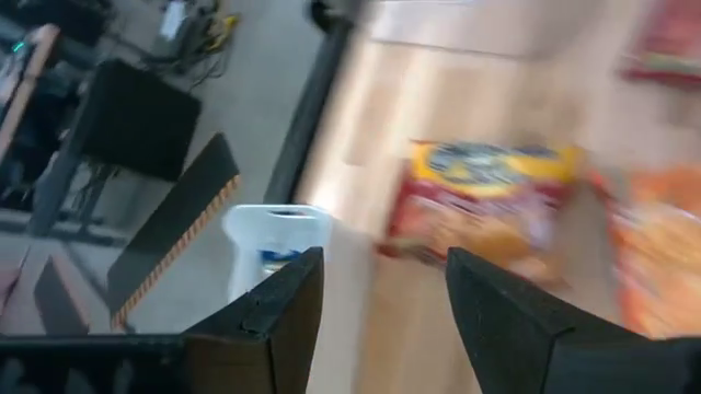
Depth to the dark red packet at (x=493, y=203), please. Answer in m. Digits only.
0.25

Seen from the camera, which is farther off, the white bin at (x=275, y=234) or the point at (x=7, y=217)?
point at (x=7, y=217)

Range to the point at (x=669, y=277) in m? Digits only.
0.19

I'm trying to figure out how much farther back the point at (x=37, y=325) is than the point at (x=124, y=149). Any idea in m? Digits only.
1.14

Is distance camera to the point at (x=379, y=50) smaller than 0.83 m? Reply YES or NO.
YES.

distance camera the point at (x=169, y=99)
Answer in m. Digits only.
2.32

